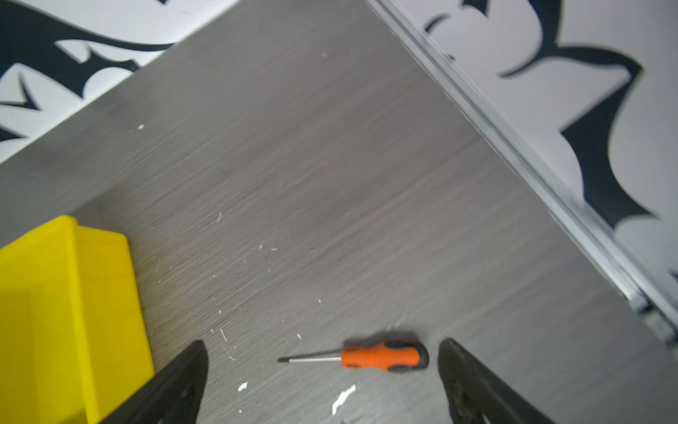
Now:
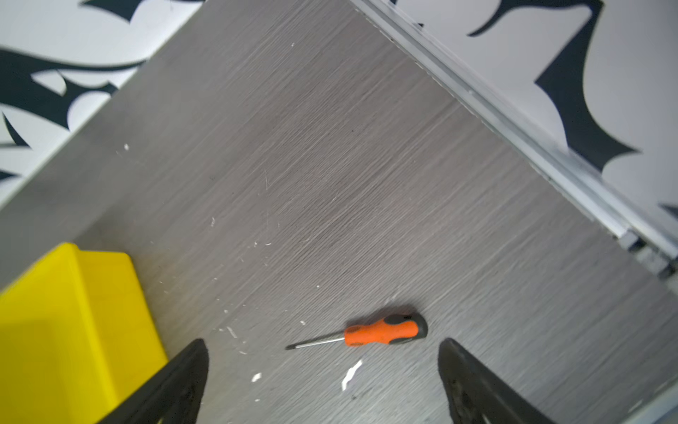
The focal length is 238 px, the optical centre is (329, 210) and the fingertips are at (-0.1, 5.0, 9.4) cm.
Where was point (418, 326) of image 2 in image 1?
[419, 355]
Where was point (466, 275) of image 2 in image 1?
[472, 313]
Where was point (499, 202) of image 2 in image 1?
[513, 244]
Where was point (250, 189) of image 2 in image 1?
[262, 190]
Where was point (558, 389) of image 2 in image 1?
out of view
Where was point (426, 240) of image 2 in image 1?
[436, 271]
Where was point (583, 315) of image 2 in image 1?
[587, 373]
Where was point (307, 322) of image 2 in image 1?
[303, 336]
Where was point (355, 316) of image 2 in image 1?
[354, 337]
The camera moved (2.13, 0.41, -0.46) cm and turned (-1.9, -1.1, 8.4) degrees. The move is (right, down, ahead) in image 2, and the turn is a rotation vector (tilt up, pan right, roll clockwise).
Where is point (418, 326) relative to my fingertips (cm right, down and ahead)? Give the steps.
Match in image 1: (419, 355)
Lens distortion: small
With the camera's turn undone = (419, 355) rotated by (1.9, 1.1, -8.4) degrees = (442, 331)
Shift in x = 442 - 418 = 24 px
Pixels from centre = 442 - 329 = 113 px
Depth = (focal length · move right - pixels from centre · move ahead) / shift = (238 · 2.13 - 113 · (-0.46)) / 24 = (506.94 - (-51.98)) / 24 = 558.92 / 24 = 23.3 cm
Right of the camera ≈ 8.7 cm
Down from the camera ≈ 10.6 cm
From the fingertips = (right, down, depth) - fingertips = (8.7, 10.6, 23.3) - (-0.1, 5.0, 9.4) = (8.8, 5.6, 13.9) cm
Between the fingers? no
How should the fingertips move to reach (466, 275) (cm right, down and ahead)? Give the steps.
Match in image 1: (472, 313)
Lens distortion: small
With the camera's turn undone = (472, 313) rotated by (1.9, 1.1, -8.4) degrees = (489, 283)
Shift in x = 489 - 466 = 23 px
Pixels from centre = 489 - 329 = 160 px
Depth = (focal length · move right - pixels from centre · move ahead) / shift = (238 · 2.13 - 160 · (-0.46)) / 23 = (506.94 - (-73.6)) / 23 = 580.54 / 23 = 25.2 cm
Right of the camera ≈ 14.5 cm
Down from the camera ≈ 6.5 cm
From the fingertips = (right, down, depth) - fingertips = (14.5, 6.5, 25.2) - (-0.1, 5.0, 9.4) = (14.6, 1.5, 15.8) cm
Between the fingers? no
